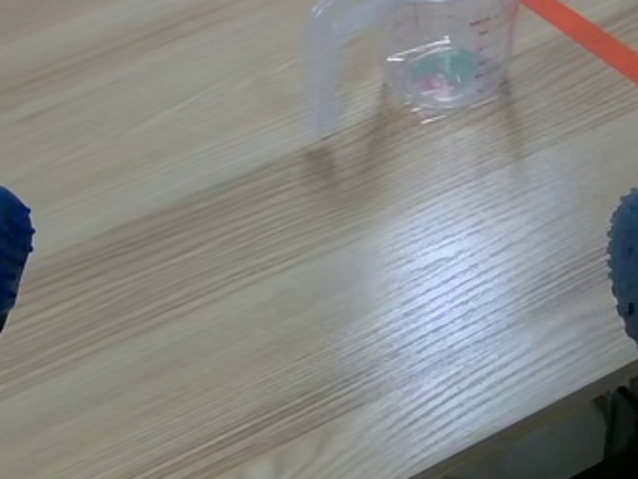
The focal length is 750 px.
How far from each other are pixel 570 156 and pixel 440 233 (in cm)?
8.6

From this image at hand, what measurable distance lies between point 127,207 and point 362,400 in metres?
0.183

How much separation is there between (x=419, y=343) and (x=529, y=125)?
0.154 meters

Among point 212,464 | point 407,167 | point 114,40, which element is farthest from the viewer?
point 114,40

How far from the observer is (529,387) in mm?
324

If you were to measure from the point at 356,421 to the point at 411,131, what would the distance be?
0.181 metres

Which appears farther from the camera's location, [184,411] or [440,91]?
[440,91]

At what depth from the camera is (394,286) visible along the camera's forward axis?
1.199ft

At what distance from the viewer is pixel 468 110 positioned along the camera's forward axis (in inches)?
17.25

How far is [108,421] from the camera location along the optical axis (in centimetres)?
33.8

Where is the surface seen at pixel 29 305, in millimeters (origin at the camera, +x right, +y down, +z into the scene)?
(-153, 35, 387)

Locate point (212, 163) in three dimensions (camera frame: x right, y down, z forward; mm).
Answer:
(-63, -45, 439)

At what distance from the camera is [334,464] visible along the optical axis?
0.313 meters

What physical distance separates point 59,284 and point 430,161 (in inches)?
8.39

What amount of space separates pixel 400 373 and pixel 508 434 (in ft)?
0.165

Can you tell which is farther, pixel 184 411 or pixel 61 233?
pixel 61 233

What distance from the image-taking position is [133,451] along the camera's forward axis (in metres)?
0.327

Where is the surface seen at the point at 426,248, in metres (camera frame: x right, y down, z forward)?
(0.053, 0.004, 0.377)

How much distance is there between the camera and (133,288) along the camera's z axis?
1.265 feet

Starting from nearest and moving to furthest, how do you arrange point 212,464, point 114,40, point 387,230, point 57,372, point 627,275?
1. point 627,275
2. point 212,464
3. point 57,372
4. point 387,230
5. point 114,40

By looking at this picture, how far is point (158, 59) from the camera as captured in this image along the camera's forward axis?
0.517 metres

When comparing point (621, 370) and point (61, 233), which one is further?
point (61, 233)

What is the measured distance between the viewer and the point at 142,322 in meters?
0.371
